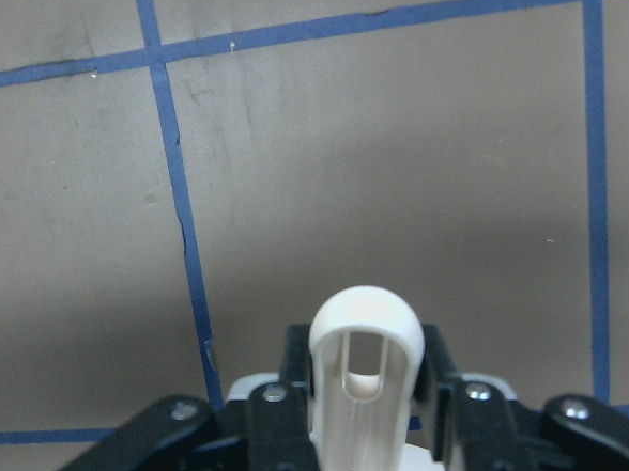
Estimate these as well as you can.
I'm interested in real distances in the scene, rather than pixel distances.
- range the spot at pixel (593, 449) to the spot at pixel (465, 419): 1 inch
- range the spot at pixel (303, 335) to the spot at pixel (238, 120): 7 inches
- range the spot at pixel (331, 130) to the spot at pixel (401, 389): 7 inches
